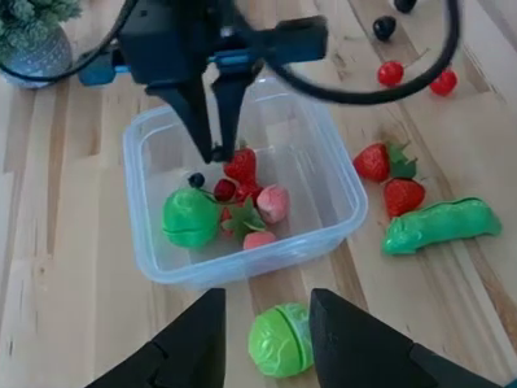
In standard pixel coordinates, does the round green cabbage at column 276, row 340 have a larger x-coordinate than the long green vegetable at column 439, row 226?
no
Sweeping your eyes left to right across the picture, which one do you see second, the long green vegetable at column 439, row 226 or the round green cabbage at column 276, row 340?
the long green vegetable
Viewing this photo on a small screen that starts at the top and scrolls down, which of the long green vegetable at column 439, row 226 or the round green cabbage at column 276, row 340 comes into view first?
the long green vegetable
